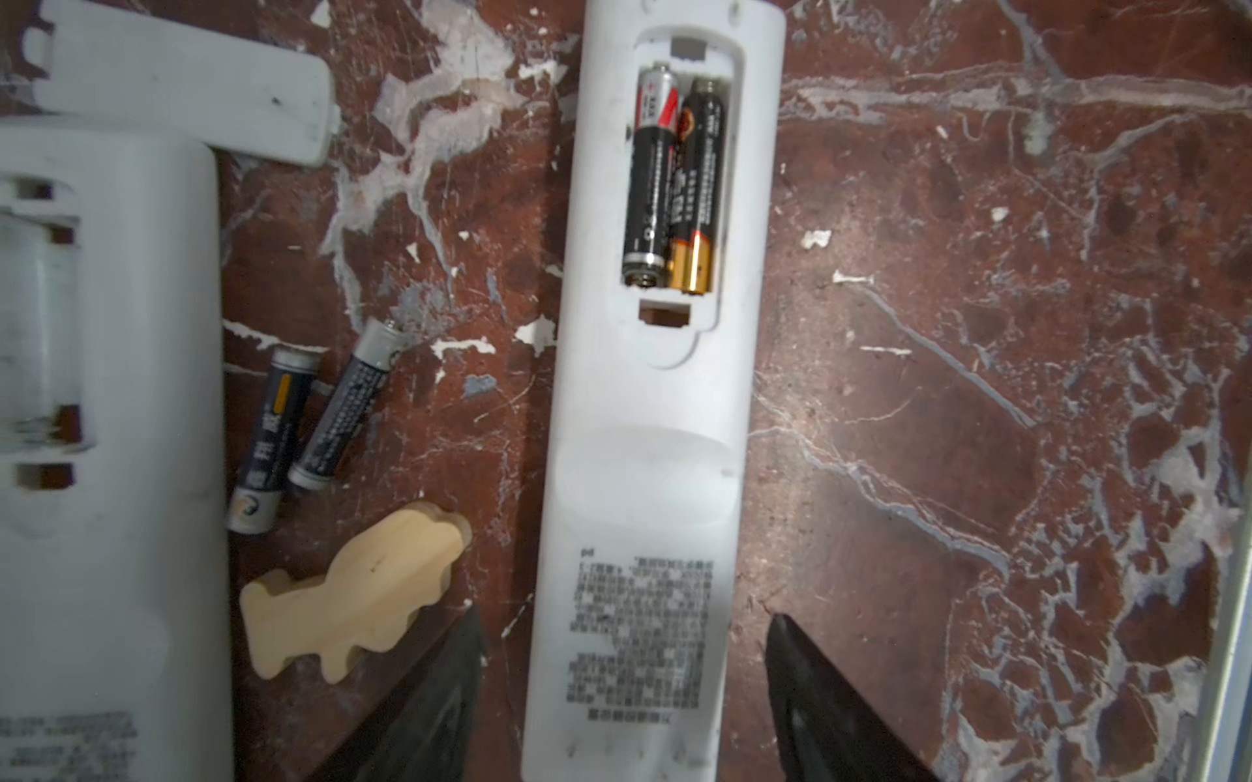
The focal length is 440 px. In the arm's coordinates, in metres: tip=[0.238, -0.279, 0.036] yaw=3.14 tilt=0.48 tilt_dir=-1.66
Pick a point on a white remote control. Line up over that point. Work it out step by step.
White remote control: at (651, 474)
Going straight down, the gripper lands at: (618, 622)
Error right in the picture ≈ 0.007 m
Error up in the picture ≈ 0.032 m
Picture right, in the arm's axes = (cos(yaw), sin(yaw)) = (cos(3.14), sin(3.14)) = (-1.000, 0.002)
Picture up, in the arm's axes = (-sin(yaw), cos(yaw)) = (-0.002, -1.000)
Move = error right × picture right + error up × picture up = 0.007 × (-1.000, 0.002) + 0.032 × (-0.002, -1.000) = (-0.007, -0.032) m
New position = tip + move = (0.238, -0.279) + (-0.007, -0.032) = (0.231, -0.311) m
Length of the move = √((-0.007)² + (-0.032)²) = 0.033 m
Lined up before the move (within 0.02 m)? 0.033 ≥ 0.02, so no
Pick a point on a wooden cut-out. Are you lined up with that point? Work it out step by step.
Wooden cut-out: at (359, 603)
Going straight down, the gripper lands at: (618, 622)
Error right in the picture ≈ -0.064 m
Error up in the picture ≈ 0.002 m
Picture right, in the arm's axes = (cos(yaw), sin(yaw)) = (cos(3.14), sin(3.14)) = (-1.000, 0.002)
Picture up, in the arm's axes = (-sin(yaw), cos(yaw)) = (-0.002, -1.000)
Move = error right × picture right + error up × picture up = -0.064 × (-1.000, 0.002) + 0.002 × (-0.002, -1.000) = (0.064, -0.002) m
New position = tip + move = (0.238, -0.279) + (0.064, -0.002) = (0.302, -0.281) m
Length of the move = √(0.064² + (-0.002)²) = 0.064 m
Lined up (within 0.02 m)? 0.064 ≥ 0.02, so no
